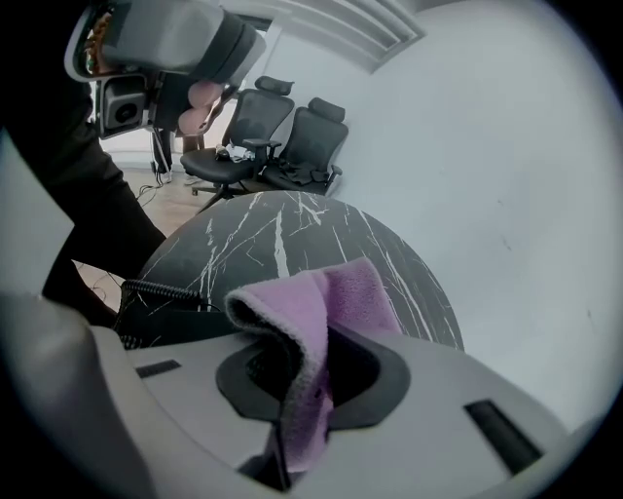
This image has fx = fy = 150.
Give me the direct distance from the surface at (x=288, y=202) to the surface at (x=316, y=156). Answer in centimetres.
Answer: 113.5
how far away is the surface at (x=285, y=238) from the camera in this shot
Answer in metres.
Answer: 0.291
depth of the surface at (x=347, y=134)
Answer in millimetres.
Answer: 1145
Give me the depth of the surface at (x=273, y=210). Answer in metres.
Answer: 0.329
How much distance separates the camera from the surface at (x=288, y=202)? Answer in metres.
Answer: 0.375
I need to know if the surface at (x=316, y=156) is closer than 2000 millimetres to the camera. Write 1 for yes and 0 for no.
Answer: 1
